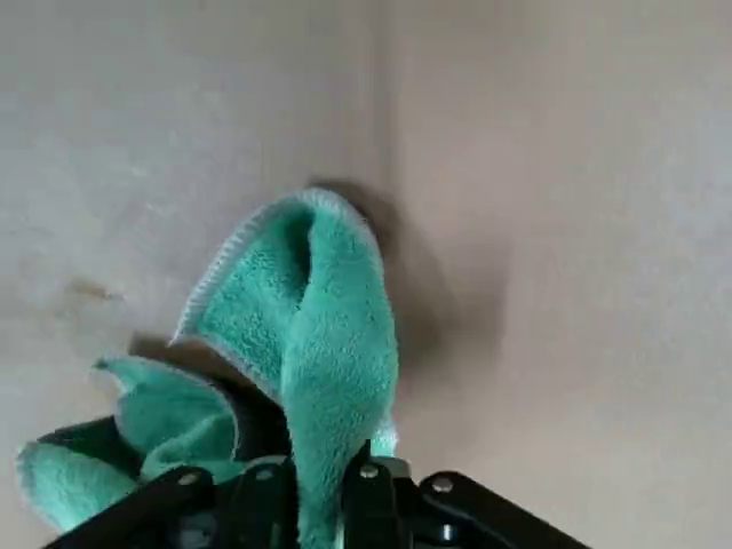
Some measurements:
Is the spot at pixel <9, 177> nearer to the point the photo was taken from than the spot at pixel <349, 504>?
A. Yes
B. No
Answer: B.
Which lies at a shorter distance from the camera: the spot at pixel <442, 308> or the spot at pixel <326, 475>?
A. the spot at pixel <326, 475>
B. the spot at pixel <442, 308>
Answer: A.
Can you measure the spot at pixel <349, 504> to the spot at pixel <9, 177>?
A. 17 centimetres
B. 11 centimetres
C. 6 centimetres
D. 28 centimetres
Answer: A.
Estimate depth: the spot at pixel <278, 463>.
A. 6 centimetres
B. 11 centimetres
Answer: B.
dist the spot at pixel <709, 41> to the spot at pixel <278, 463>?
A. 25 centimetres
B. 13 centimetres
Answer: B.
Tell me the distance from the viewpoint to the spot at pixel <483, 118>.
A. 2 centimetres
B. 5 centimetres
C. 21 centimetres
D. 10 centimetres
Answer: D.
